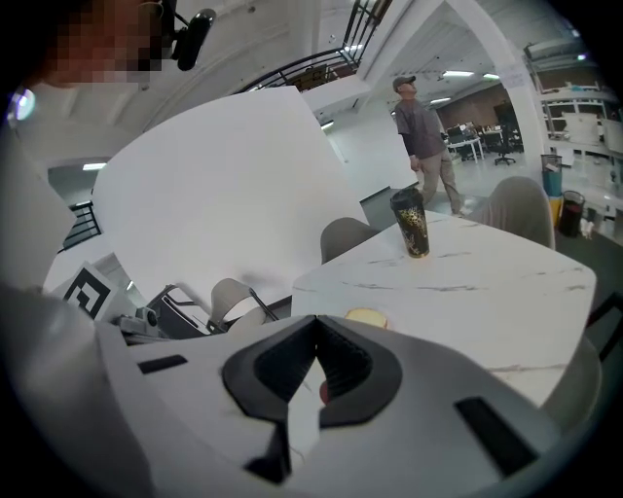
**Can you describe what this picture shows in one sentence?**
A wide-angle view past a gripper shows a white marble-patterned table with a dark tumbler on it, chairs around it, and a person in a cap standing in a bright indoor workspace.

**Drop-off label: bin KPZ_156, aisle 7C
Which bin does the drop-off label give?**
Bin KPZ_156

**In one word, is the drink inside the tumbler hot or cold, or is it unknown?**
Unknown

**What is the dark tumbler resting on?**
The white table

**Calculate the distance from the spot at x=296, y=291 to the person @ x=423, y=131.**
68.1 inches

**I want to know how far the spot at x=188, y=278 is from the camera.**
62.1 inches

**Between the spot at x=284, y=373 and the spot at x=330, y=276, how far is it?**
19.2 inches

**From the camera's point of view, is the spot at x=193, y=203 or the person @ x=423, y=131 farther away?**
The spot at x=193, y=203

